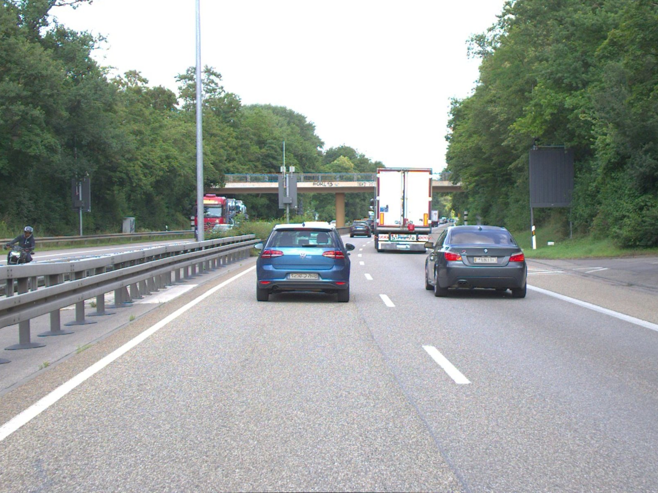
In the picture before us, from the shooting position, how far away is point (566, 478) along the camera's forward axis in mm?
8588

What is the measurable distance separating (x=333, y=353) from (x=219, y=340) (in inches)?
82.1

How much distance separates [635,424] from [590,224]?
56380mm

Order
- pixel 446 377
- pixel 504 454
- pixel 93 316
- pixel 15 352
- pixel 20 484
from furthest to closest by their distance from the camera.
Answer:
1. pixel 93 316
2. pixel 15 352
3. pixel 446 377
4. pixel 504 454
5. pixel 20 484

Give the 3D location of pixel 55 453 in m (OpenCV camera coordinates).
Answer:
(-1.77, 1.33, 9.12)

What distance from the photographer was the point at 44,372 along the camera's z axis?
46.1 feet

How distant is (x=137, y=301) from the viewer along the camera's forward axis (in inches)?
1008

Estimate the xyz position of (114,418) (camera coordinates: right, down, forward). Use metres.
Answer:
(-1.64, 1.31, 10.80)

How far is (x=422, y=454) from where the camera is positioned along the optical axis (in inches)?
367

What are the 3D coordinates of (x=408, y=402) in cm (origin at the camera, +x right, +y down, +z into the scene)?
(67, 131, 1187)

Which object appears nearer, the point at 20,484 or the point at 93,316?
the point at 20,484

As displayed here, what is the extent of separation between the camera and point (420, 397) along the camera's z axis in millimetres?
12383

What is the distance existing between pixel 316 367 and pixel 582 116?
52.5 metres

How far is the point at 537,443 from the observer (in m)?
9.80

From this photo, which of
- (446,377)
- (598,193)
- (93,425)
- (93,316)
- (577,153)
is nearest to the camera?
(93,425)

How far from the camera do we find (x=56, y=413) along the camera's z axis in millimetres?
11055

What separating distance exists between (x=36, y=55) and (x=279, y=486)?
74.2 metres

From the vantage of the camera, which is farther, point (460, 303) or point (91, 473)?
point (460, 303)

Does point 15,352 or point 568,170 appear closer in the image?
point 15,352

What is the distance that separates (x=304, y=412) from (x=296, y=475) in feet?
8.60

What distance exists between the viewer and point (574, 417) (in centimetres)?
1105

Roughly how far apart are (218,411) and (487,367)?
448cm

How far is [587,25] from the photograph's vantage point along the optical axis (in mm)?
62137
